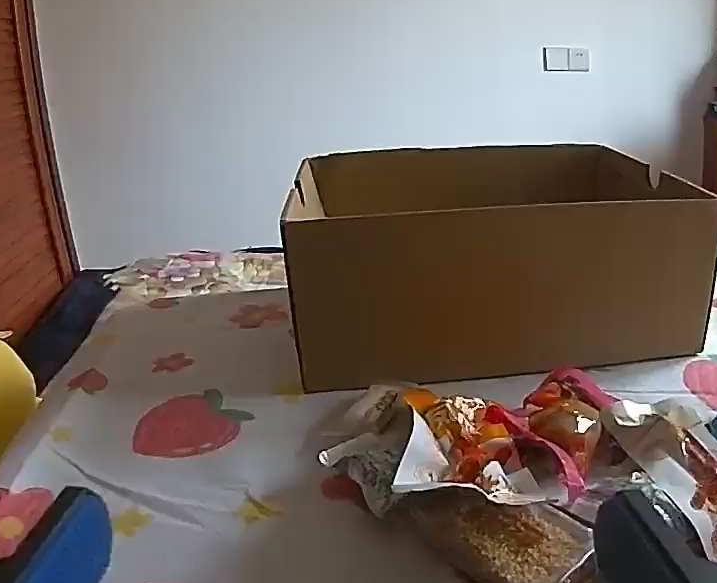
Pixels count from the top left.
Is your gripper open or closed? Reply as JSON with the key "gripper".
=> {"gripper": "open"}
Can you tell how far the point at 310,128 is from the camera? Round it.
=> approx. 2.0 meters
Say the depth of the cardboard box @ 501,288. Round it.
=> approx. 0.4 meters
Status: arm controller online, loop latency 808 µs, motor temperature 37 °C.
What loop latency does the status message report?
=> 808 µs
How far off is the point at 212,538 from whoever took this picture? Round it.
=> approx. 0.3 meters
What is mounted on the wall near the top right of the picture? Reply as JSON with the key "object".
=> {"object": "white wall switch panel"}
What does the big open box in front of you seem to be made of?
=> It seems to be made of brown cardboard.
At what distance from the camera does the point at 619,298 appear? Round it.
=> approx. 0.4 meters
